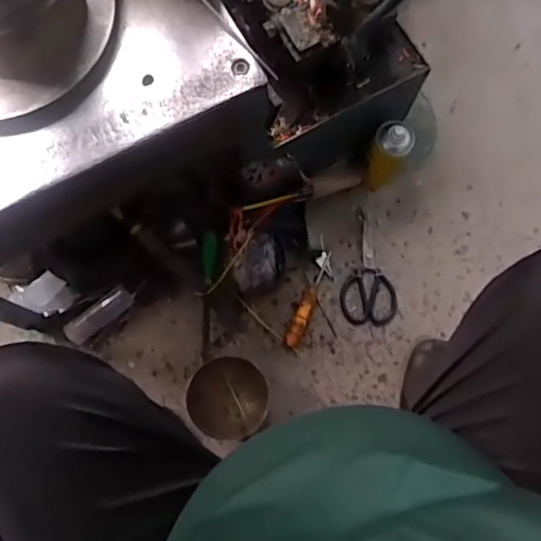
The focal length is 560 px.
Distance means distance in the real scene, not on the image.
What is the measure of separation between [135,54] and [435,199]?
639 mm

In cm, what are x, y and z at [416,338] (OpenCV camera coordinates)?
(26.0, 12.1, 100.4)

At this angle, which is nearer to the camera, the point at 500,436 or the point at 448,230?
the point at 500,436

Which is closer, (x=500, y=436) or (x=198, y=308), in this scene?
(x=500, y=436)

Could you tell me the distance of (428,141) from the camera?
1.053m

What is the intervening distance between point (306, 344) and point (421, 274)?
25.1 cm

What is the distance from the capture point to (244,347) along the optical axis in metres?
0.989

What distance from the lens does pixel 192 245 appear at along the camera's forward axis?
0.957 meters

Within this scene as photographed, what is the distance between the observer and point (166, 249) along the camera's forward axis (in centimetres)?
96.2

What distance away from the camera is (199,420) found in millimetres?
968

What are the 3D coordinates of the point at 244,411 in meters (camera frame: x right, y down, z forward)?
(-0.045, 0.243, 0.968)

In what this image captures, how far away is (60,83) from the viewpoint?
22.96 inches

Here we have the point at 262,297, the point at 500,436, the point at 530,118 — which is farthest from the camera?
the point at 530,118

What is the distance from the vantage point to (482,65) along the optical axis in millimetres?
1200

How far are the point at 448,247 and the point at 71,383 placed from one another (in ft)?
2.439

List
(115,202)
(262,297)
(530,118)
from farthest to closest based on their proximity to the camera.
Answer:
(530,118) > (262,297) > (115,202)

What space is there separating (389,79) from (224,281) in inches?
16.84

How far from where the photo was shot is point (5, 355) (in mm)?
537

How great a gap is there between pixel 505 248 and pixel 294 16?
1.907 ft

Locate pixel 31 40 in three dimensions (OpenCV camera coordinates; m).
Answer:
(-0.228, -0.219, 0.536)

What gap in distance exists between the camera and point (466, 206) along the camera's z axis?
1059mm

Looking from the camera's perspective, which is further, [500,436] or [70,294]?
[70,294]

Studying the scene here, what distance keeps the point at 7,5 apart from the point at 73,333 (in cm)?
57.6
